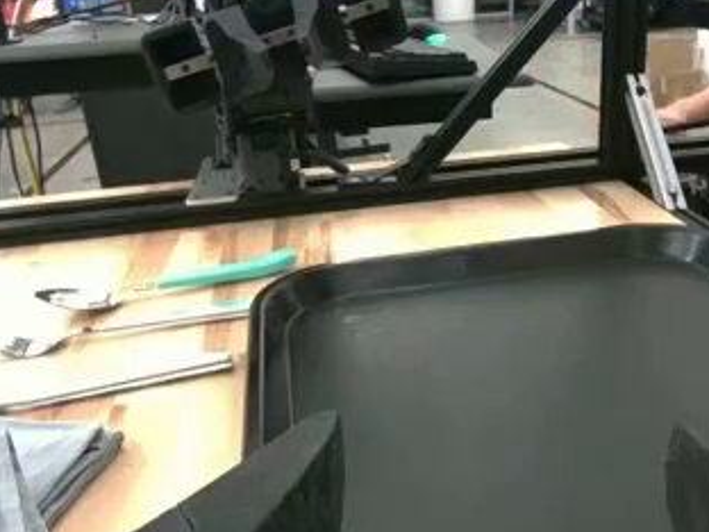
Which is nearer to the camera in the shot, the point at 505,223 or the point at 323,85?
the point at 505,223

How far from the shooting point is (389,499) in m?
0.32

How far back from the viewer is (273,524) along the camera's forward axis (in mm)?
73

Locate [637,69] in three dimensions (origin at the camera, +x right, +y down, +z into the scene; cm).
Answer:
(26.9, -18.6, 68.3)

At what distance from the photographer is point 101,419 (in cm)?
42.0

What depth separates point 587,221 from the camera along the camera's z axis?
629 mm

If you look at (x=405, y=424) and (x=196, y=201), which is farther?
(x=196, y=201)

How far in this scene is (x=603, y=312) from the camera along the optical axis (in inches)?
18.01

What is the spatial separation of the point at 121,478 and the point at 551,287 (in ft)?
0.97

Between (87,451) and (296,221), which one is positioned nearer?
(87,451)

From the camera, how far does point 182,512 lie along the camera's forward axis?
0.07m

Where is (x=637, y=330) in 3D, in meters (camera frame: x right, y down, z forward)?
(0.172, 0.039, 0.430)

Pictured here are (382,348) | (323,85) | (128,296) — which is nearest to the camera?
(382,348)

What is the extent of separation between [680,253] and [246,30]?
35.4 centimetres

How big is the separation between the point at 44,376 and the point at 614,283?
37.6 cm

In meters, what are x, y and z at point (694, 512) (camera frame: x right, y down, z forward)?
(0.044, 0.032, 0.088)

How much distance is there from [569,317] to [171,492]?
0.841 feet

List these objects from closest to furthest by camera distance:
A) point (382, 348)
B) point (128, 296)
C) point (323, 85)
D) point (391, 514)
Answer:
point (391, 514) → point (382, 348) → point (128, 296) → point (323, 85)

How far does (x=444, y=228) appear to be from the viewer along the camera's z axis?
64.9 centimetres

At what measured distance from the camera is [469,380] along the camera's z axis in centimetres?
40.0

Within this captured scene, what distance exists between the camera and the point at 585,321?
447mm

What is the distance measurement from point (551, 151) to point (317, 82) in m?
0.37

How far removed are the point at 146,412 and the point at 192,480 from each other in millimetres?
75
